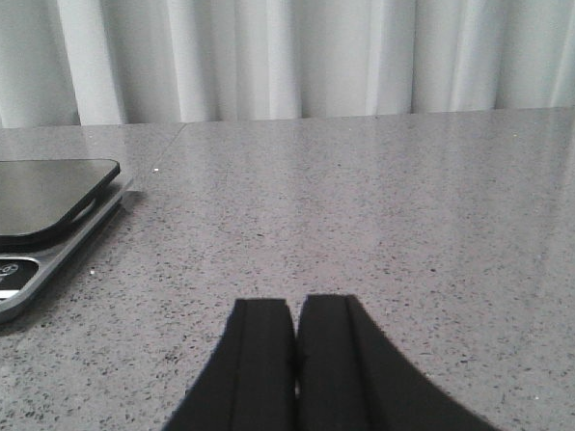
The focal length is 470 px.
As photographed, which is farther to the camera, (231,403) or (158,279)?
(158,279)

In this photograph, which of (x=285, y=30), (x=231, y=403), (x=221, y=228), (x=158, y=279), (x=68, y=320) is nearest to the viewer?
(x=231, y=403)

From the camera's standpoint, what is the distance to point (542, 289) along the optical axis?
0.287 metres

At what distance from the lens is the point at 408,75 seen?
2.256ft

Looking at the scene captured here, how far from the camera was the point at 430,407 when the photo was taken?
6.8cm

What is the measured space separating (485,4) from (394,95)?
162 mm

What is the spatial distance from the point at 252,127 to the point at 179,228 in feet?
1.006

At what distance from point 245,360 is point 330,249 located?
0.259 meters

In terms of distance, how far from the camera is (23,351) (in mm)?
254

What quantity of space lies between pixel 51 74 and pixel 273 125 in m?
0.340

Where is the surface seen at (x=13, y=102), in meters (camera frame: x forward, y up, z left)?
(0.684, 0.163, 0.394)

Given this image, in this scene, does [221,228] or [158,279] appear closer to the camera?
[158,279]

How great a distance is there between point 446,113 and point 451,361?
51.7 centimetres

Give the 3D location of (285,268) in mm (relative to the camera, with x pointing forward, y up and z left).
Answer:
(318, -35, 2)

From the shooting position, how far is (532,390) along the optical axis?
0.717 feet

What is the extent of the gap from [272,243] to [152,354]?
0.129 m

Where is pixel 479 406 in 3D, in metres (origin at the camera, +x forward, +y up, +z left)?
(0.212, -0.083, -0.083)

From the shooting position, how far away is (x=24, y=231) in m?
0.301

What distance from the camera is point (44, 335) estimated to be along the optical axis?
26.6 cm

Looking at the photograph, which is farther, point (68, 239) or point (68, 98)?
point (68, 98)

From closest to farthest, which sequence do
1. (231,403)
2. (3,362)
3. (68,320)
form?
1. (231,403)
2. (3,362)
3. (68,320)

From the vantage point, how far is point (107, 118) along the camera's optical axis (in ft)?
2.259

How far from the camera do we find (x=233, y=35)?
2.212 ft
